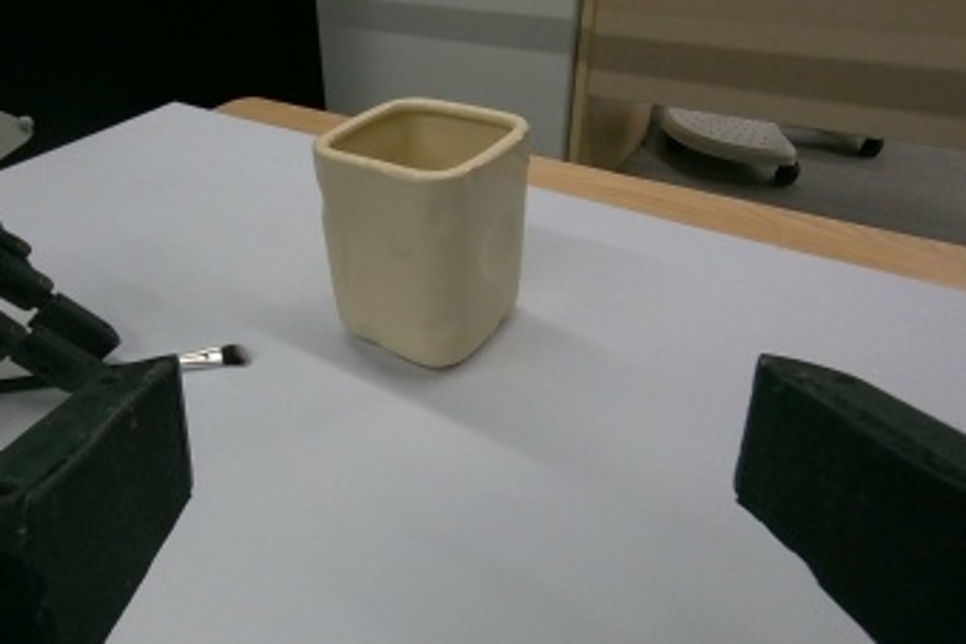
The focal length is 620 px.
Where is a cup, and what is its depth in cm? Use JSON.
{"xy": [431, 143], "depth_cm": 32.1}
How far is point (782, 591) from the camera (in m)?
0.215
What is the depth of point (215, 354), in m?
0.334
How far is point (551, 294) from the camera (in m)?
0.360
